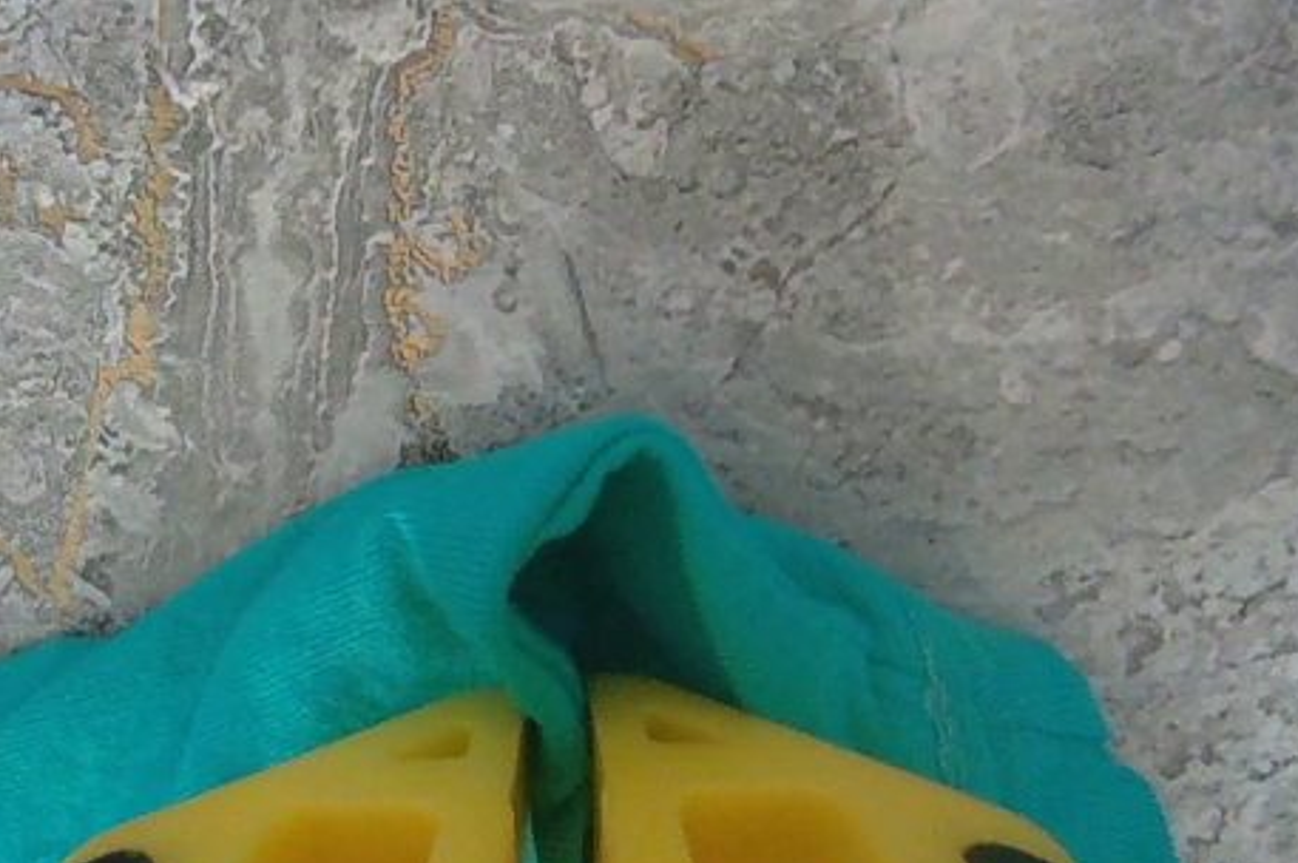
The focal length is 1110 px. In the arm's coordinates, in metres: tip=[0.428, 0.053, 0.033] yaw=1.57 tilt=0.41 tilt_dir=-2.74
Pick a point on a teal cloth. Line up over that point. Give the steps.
Teal cloth: pixel (583, 552)
Going straight down, the gripper lands at: (585, 658)
Error right in the picture: about 0.001 m
Error up in the picture: about 0.014 m
Picture right, in the arm's axes = (cos(yaw), sin(yaw)) = (cos(1.57), sin(1.57)) = (0.001, 1.000)
Picture up, in the arm's axes = (-sin(yaw), cos(yaw)) = (-1.000, 0.001)
Move = error right * picture right + error up * picture up = 0.001 * (0.001, 1.000) + 0.014 * (-1.000, 0.001) = (-0.014, 0.001) m
New position = tip + move = (0.428, 0.053) + (-0.014, 0.001) = (0.414, 0.054) m
Distance to move = sqrt((-0.014)^2 + 0.001^2) = 0.014 m
Lined up to begin with (within 0.02 m)? 0.014 < 0.02, so yes
